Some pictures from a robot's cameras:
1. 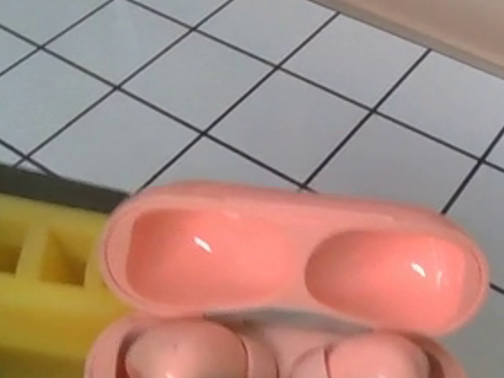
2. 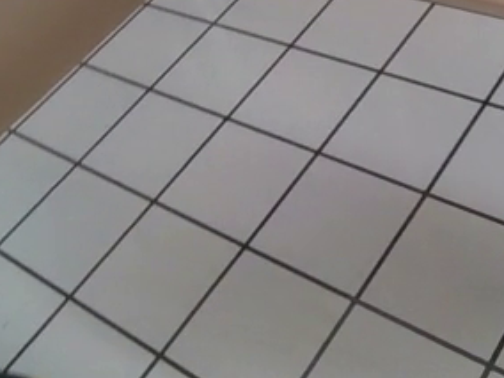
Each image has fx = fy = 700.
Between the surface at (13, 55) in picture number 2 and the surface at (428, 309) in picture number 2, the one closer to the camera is the surface at (428, 309) in picture number 2.
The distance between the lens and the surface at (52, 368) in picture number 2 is 52 cm.
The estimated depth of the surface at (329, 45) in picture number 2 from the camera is 65 cm.
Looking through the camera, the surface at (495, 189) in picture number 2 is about 50 cm away.
